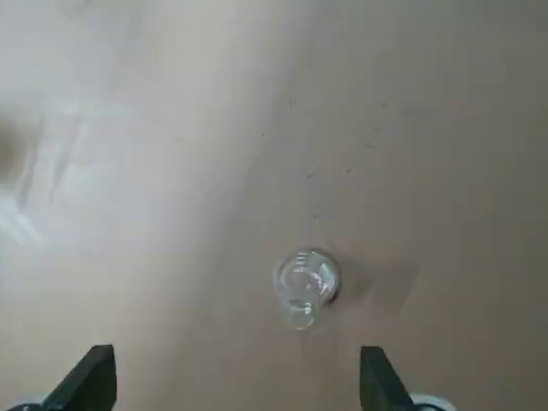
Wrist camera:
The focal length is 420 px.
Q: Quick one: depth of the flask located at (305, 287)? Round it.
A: 0.58 m.
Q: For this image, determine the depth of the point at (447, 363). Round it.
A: 0.57 m.
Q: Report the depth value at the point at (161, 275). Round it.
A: 0.60 m.
